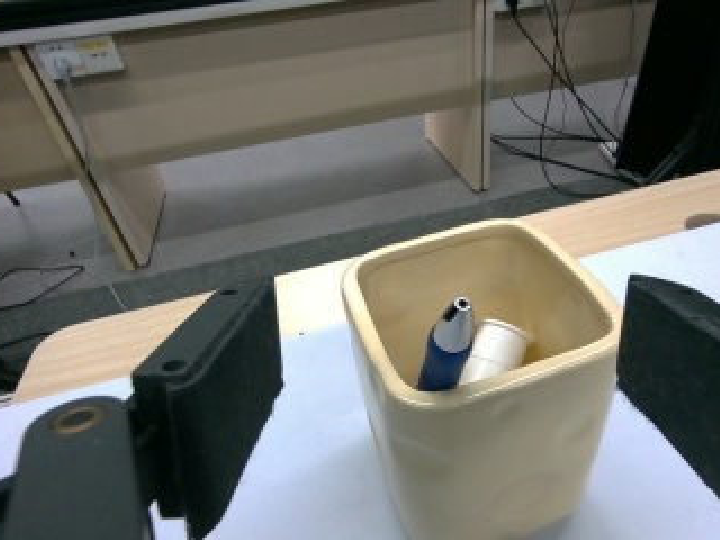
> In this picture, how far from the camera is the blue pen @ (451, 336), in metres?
Maybe 0.123 m.
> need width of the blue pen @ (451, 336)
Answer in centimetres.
1.1 cm
